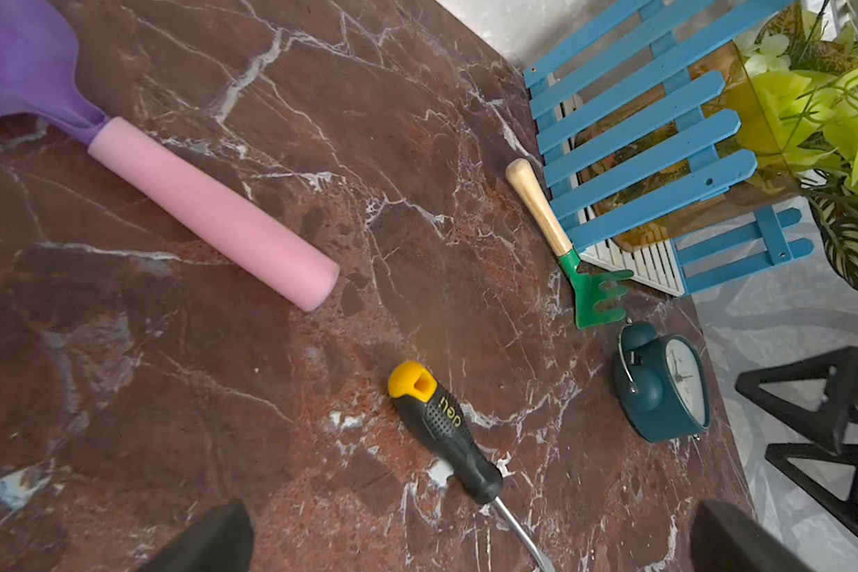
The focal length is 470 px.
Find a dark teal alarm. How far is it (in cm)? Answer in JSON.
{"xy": [658, 368], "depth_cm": 40.7}
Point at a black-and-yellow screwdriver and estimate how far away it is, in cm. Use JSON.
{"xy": [427, 406], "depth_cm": 23.2}
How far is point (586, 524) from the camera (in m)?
0.335
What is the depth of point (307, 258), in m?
0.208
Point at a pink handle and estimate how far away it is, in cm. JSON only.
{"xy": [215, 212], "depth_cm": 18.9}
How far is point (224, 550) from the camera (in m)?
0.088
